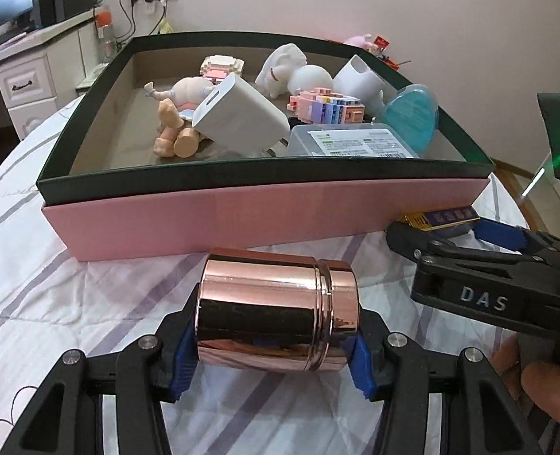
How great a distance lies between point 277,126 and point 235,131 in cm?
2.6

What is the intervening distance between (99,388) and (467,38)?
6.342ft

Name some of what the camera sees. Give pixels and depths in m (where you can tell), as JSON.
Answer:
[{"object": "shiny rose-gold tin", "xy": [276, 314], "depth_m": 0.086}, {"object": "clear labelled case", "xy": [355, 141]}, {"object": "pink box", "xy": [231, 215], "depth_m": 0.123}, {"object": "white charger", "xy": [240, 113], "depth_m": 0.148}, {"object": "monitor", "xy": [5, 0]}]

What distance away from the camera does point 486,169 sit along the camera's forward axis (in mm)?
153

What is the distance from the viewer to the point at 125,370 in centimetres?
6.0

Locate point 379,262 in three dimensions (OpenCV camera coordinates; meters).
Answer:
(0.059, 0.021, 0.156)

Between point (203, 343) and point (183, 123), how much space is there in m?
0.133

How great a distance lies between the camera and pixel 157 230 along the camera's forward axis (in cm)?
11.8

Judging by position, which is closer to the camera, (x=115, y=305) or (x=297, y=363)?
(x=297, y=363)

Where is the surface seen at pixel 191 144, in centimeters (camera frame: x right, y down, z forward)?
(-5.5, -5.2, 15.8)

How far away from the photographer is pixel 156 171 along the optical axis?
96mm

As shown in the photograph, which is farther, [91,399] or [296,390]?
[296,390]

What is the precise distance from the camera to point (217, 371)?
10.4 cm

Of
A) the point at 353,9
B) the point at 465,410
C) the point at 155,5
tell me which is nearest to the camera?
the point at 465,410

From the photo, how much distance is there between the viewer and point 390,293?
144mm

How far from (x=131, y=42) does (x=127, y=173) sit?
22.3 cm

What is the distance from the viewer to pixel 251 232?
13.7cm

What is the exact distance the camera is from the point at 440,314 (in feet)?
0.455
